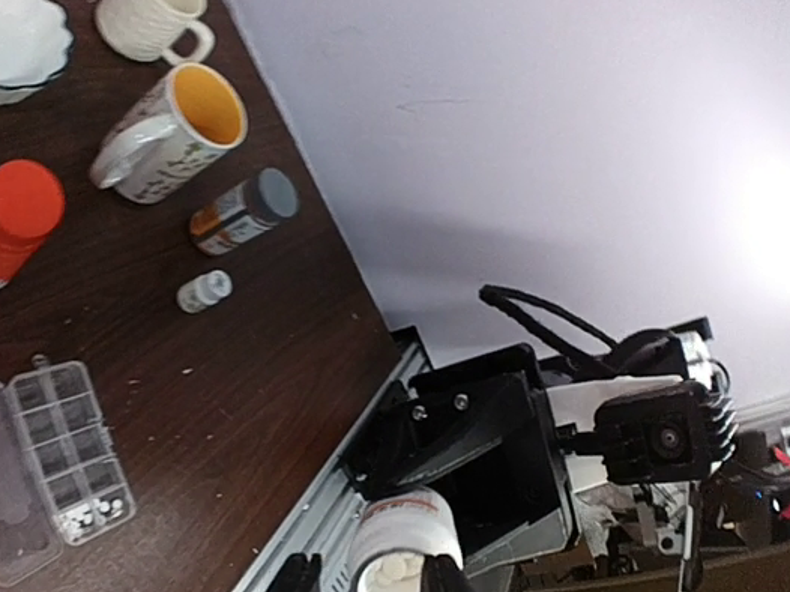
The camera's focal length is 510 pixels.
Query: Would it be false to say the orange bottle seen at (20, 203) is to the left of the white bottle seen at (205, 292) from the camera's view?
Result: no
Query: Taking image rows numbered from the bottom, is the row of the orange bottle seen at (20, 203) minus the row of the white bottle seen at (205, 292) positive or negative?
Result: positive
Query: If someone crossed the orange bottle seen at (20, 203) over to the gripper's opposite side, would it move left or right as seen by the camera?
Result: right
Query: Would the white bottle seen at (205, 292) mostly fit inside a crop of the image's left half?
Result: yes
